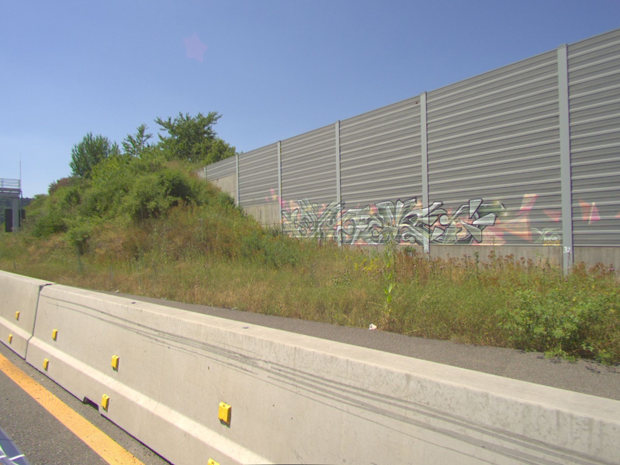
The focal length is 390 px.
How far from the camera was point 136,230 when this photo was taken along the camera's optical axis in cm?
1665

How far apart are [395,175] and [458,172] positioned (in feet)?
7.54

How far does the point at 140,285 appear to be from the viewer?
10.2 metres

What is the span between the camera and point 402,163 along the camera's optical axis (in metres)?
13.7

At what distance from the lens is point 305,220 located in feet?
57.8

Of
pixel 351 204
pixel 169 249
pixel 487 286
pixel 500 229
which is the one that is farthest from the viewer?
pixel 351 204

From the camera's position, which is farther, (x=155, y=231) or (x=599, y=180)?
(x=155, y=231)

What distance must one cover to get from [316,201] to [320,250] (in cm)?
380

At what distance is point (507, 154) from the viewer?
11177mm

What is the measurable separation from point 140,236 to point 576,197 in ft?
48.4

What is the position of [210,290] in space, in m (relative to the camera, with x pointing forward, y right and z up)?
(9.00, -2.34, -1.34)

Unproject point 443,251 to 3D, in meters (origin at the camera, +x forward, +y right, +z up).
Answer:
(12.68, 4.27, -0.61)

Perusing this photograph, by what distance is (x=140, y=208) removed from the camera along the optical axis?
1753cm

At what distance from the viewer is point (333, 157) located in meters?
16.2

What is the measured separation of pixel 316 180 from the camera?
55.9 feet

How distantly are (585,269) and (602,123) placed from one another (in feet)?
11.2

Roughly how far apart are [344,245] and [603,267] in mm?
7455

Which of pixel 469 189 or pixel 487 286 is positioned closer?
pixel 487 286

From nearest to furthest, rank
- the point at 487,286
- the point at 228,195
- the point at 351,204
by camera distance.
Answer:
the point at 487,286 < the point at 351,204 < the point at 228,195

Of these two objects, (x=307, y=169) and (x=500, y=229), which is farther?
(x=307, y=169)

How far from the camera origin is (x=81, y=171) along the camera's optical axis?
4683 centimetres

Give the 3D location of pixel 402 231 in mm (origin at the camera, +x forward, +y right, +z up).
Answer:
(13717, 3234, 27)

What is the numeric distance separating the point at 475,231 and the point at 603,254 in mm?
3110
